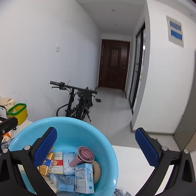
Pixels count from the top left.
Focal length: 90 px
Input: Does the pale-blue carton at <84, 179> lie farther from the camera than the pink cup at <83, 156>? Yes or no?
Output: No.
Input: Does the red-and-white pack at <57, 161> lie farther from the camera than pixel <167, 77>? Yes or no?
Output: No.
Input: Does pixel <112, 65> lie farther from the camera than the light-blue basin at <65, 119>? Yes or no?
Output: Yes.
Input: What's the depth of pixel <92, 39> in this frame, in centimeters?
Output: It's 237.1 cm away.
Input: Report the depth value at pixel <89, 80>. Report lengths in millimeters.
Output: Approximately 2880 mm.
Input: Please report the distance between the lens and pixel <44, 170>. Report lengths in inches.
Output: Looks like 6.8 in.
